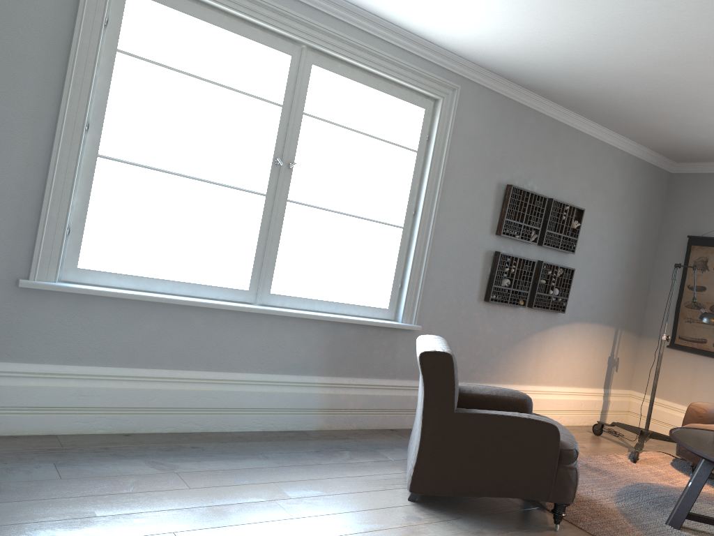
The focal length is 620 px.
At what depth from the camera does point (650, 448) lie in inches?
216

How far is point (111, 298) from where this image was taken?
3.31 metres

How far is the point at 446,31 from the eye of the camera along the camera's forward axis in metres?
4.03

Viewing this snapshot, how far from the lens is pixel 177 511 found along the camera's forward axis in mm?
2575

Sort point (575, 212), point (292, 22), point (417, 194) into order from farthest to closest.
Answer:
point (575, 212), point (417, 194), point (292, 22)

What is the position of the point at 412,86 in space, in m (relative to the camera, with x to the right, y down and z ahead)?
(0.39, -1.24, 4.33)

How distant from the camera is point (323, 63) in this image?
12.9 ft

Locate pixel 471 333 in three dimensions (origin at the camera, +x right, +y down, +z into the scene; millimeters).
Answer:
(920, 555, 4959)

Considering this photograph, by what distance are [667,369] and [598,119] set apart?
2.65 meters

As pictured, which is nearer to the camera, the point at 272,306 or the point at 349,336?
the point at 272,306

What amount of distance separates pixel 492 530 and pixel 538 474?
35cm

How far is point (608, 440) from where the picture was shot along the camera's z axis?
550 cm

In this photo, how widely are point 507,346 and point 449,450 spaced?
2.27 meters

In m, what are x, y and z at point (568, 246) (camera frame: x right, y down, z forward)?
(1.87, -0.15, 5.48)

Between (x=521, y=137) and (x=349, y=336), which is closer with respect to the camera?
(x=349, y=336)

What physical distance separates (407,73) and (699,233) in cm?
370

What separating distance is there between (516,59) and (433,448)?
2.73 meters

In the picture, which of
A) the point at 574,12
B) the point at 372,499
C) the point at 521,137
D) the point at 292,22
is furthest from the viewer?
the point at 521,137

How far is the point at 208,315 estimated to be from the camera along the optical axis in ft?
11.9

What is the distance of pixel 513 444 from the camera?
122 inches

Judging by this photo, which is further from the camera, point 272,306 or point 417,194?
point 417,194

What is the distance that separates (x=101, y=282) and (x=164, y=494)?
1207 millimetres

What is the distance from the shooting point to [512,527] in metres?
3.07
